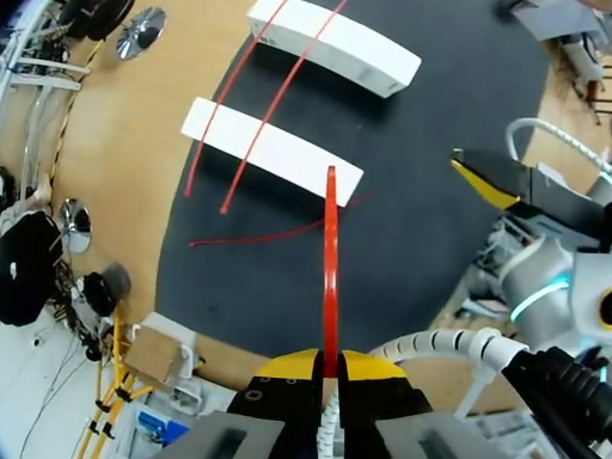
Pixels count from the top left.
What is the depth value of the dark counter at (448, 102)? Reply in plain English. Somewhere near 42.7 centimeters.
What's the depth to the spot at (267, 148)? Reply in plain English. That's 34.5 centimeters.
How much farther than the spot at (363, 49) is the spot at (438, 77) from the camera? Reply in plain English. It's 10.6 centimeters farther away.
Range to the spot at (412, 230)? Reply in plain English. I'd estimate 50.6 centimeters.
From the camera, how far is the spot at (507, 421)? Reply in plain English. 168.9 centimeters.
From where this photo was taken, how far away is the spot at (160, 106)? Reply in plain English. 108.4 centimeters from the camera.
